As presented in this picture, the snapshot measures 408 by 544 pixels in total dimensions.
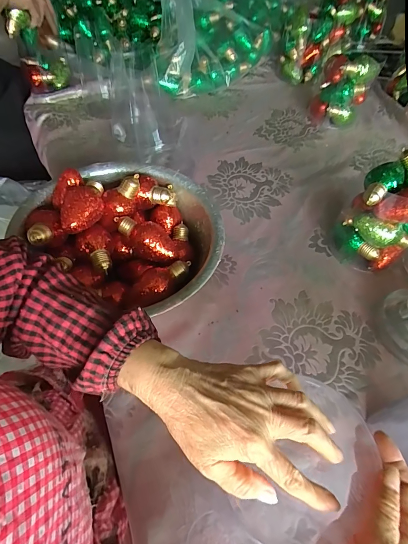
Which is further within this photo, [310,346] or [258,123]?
[258,123]

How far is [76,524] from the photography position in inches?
8.82

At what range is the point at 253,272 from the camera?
1.731 ft

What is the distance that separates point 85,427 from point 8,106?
73.8cm

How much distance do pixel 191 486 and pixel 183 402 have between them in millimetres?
189

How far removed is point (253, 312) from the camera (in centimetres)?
48.3

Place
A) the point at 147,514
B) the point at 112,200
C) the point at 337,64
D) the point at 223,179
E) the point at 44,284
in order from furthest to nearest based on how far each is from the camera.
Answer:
the point at 337,64, the point at 223,179, the point at 112,200, the point at 147,514, the point at 44,284

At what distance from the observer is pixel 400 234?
1.584 ft

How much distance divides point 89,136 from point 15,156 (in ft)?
0.660

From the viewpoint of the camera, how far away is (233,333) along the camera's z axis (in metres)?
0.458

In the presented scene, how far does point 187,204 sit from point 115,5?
0.940m

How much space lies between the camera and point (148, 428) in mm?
378

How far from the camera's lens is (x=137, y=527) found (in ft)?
1.064

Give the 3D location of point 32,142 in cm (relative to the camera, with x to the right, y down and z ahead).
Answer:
(-39.5, -30.0, 71.9)

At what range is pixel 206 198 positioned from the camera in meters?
0.478

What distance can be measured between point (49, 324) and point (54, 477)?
111 mm

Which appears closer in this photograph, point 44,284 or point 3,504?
point 3,504

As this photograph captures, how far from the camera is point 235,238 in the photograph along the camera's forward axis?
0.567 meters

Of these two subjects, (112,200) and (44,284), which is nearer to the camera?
(44,284)

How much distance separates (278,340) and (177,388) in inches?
10.26

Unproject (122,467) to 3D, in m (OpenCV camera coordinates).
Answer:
(-0.093, 0.222, 0.352)

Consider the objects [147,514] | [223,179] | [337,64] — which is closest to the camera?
[147,514]

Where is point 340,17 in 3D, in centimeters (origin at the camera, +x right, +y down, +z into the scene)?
(41.4, -77.2, 94.2)
